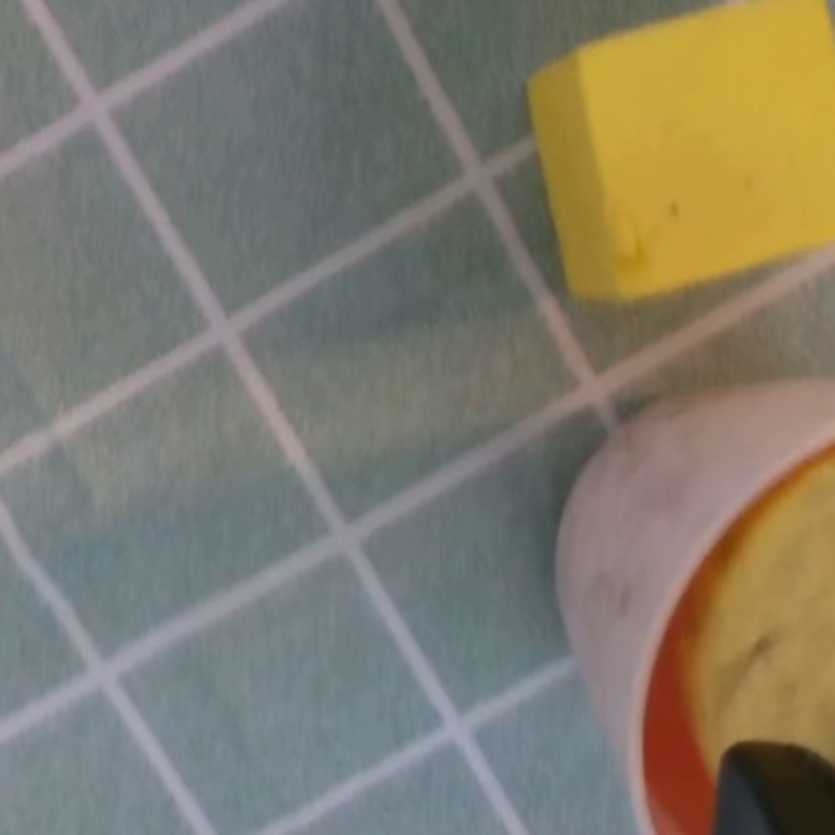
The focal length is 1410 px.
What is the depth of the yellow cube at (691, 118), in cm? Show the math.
Real span: about 3.5 cm
Opposite edges: (666, 23), (731, 270)
Span in the image = sqrt((731 - 666)^2 + (270 - 23)^2) = 255 px
Depth = focal length * real span / span in the image = 1410 * 3.5 / 255 = 19.4 cm
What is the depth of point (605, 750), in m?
0.247
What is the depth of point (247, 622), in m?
0.240
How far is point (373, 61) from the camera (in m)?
0.226
